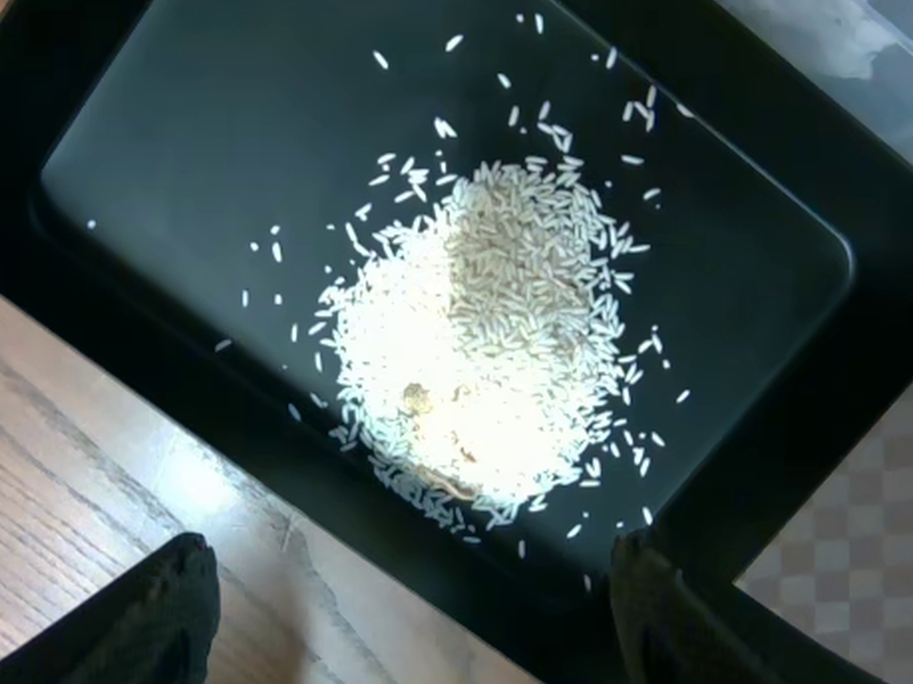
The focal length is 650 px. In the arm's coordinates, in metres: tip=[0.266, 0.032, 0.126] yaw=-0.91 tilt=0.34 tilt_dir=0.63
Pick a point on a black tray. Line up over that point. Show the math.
Black tray: at (193, 130)
Spot straight below the gripper: (401, 388)
Error right in the image ~ -0.072 m
Error up in the image ~ 0.088 m
Image right, in the arm's axes = (cos(yaw), sin(yaw)) = (cos(-0.91), sin(-0.91)) = (0.614, -0.790)
Image up, in the arm's axes = (-sin(yaw), cos(yaw)) = (0.790, 0.614)
Move = error right * image right + error up * image up = -0.072 * (0.614, -0.790) + 0.088 * (0.790, 0.614) = (0.025, 0.111) m
Goal = tip + move = (0.266, 0.032) + (0.025, 0.111) = (0.291, 0.143) m
Distance to move = sqrt(0.025**2 + 0.111**2) = 0.114 m
Lined up to begin with (within 0.02 m)? 0.114 >= 0.02, so no
